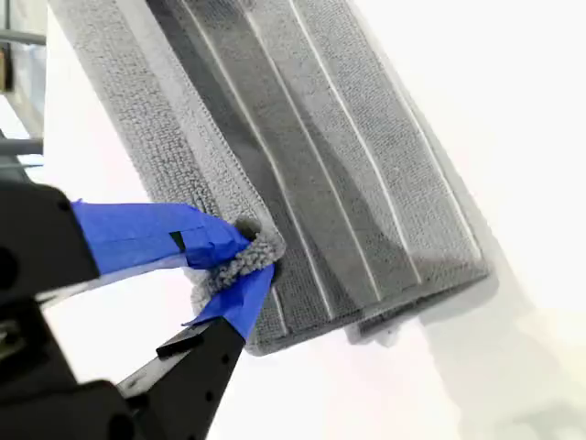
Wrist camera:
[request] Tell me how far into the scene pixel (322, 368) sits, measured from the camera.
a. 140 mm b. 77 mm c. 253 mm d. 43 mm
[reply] c
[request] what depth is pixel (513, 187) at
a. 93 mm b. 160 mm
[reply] b
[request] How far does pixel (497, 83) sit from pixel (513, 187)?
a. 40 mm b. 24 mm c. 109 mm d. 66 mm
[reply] a
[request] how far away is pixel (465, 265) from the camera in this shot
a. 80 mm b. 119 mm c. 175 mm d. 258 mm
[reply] c
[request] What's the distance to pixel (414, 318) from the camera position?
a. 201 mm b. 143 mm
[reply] a
